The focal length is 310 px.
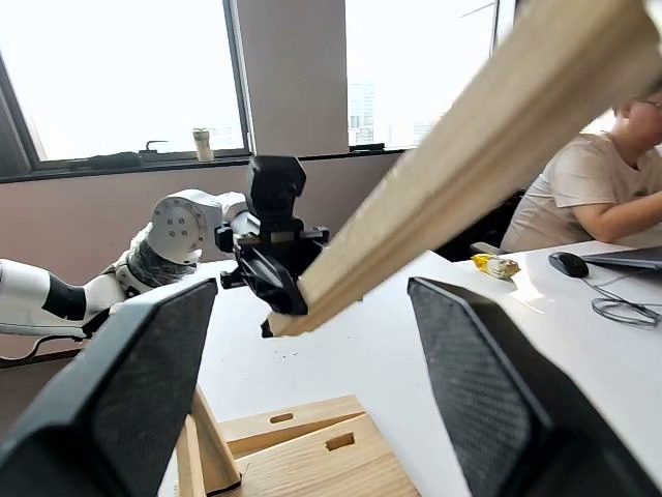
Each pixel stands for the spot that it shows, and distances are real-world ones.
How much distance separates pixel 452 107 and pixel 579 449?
107 millimetres

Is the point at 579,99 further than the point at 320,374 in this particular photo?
No

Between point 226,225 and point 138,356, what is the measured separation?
25.9 centimetres

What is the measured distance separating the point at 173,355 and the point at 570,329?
0.680 m

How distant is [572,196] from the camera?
1017mm

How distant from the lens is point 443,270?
0.790 meters

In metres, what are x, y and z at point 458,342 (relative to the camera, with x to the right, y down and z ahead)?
(0.031, 0.018, 0.073)

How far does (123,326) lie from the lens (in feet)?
0.221

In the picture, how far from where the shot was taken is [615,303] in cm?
62.0

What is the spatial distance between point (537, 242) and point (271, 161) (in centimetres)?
118.8

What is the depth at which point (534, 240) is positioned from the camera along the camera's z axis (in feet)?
3.748

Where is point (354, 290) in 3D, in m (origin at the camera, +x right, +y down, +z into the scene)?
(0.016, 0.014, 0.182)

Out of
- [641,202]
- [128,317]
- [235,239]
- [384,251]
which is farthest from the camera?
[641,202]

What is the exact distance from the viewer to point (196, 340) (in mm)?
89

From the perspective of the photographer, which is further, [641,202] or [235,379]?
[641,202]

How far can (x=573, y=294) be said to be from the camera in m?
0.661

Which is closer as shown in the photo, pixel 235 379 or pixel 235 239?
pixel 235 239

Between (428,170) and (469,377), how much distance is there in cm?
8.0

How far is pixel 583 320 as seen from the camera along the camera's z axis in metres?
0.578

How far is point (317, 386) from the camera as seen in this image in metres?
0.462

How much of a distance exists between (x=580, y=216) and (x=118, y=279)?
1.246 m

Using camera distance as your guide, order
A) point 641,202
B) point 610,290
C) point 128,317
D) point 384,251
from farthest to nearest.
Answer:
point 641,202
point 610,290
point 384,251
point 128,317

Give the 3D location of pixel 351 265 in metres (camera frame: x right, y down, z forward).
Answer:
(0.013, 0.000, 0.165)
